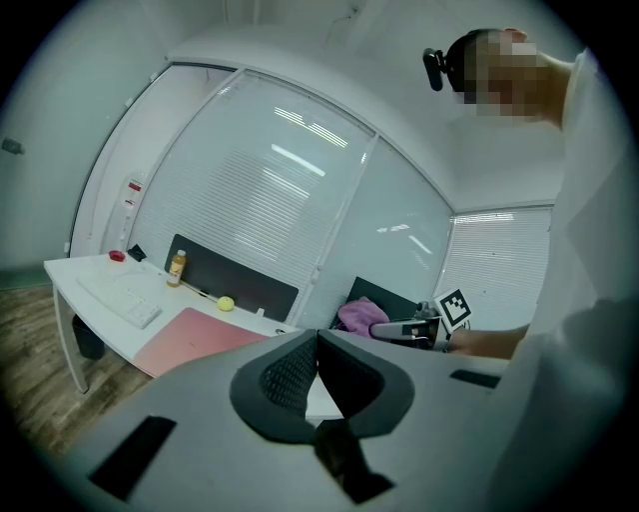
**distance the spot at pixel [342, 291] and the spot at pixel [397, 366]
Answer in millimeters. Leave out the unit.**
970

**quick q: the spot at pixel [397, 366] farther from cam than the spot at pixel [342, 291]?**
No.

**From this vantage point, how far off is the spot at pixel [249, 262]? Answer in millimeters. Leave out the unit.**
822

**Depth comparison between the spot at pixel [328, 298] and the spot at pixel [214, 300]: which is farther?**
spot at pixel [328, 298]

